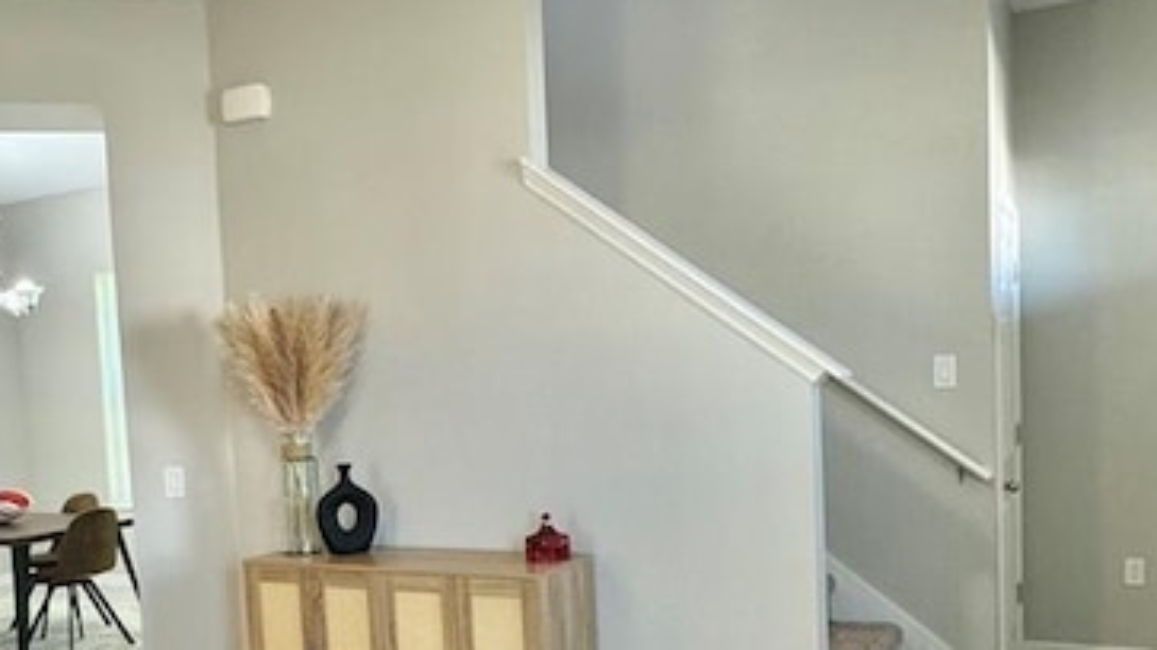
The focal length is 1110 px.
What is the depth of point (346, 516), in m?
3.94
